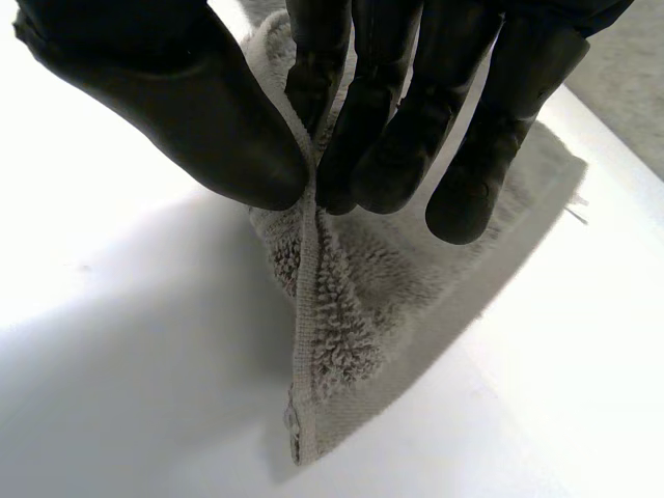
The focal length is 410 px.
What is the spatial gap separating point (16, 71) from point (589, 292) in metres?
0.330

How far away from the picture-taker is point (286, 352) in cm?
14.4

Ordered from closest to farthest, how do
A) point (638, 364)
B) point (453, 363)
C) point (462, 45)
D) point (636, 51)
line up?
point (462, 45) → point (453, 363) → point (638, 364) → point (636, 51)

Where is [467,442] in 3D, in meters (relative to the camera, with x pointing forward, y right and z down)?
(0.157, 0.054, 0.076)

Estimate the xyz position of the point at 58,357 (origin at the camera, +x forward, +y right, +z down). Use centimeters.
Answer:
(11.4, -7.6, 3.1)

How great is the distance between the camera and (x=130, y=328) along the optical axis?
12.6 cm

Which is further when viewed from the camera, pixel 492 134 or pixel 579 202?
pixel 579 202

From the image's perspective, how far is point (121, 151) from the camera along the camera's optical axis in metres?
0.163

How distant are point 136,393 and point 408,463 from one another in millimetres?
93

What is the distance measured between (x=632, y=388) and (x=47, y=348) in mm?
279

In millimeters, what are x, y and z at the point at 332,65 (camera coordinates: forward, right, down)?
(140, 1, -62)

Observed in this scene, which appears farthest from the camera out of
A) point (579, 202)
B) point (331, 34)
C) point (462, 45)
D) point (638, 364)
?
point (579, 202)

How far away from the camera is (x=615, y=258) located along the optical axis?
0.312 metres

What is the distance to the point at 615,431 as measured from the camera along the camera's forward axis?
0.657ft

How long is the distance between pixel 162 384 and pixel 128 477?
2.5cm

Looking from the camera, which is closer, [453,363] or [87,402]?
[87,402]

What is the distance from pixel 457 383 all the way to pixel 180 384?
4.37 inches

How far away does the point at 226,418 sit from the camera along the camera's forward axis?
12.5cm

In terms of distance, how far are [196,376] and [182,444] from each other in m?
0.020

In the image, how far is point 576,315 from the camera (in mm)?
241

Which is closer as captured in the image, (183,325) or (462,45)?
(462,45)

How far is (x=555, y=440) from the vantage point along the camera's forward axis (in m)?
0.179

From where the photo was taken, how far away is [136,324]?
0.127 m
